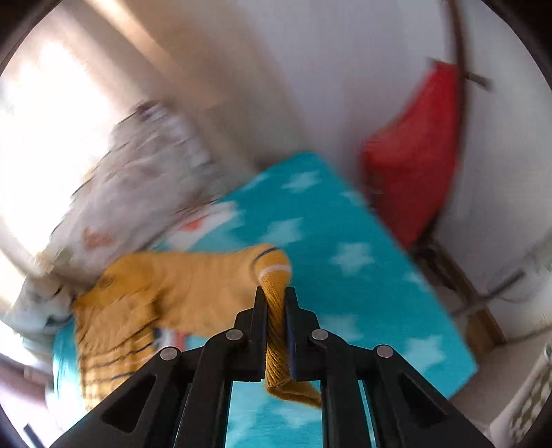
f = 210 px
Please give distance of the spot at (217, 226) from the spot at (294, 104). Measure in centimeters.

27.4cm

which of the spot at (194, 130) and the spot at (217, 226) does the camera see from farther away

the spot at (217, 226)

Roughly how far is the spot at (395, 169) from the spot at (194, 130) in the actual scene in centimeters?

40.6cm

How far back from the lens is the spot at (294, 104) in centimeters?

34.3cm

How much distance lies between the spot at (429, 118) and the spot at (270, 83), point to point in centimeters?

33.2cm

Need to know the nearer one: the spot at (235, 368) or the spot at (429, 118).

the spot at (235, 368)

